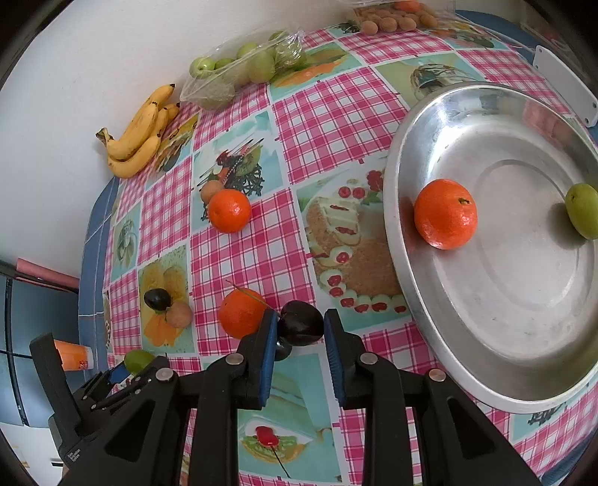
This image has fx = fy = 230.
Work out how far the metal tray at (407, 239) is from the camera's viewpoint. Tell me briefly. Depth: 4.4 inches.
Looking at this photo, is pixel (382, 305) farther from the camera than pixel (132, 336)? No
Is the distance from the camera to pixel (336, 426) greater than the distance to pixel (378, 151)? No
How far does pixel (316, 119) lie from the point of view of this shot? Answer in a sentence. Its depth is about 7.5 inches.
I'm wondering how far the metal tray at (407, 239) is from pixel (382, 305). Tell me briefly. About 1.9 inches, straight-line.
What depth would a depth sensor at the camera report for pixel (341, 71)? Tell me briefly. Roughly 7.5 inches.
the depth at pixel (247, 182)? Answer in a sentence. It's 8.2 inches away.
